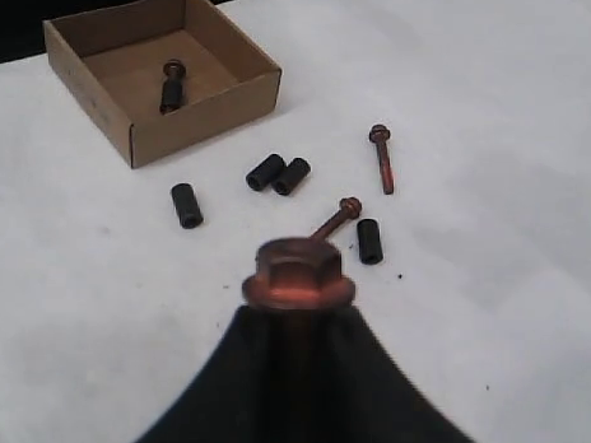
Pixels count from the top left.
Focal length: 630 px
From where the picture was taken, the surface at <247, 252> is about 0.489 meters away.
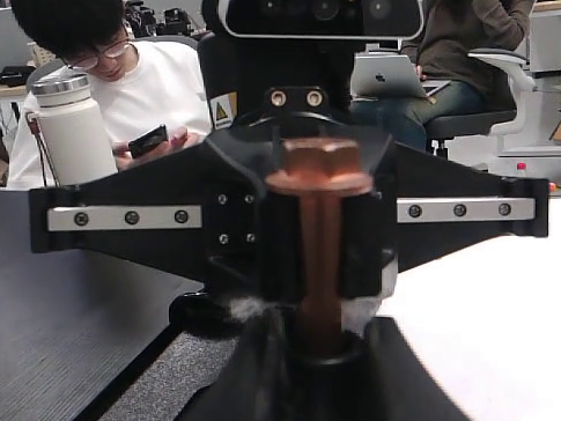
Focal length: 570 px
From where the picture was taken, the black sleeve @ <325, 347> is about 0.108 meters away.
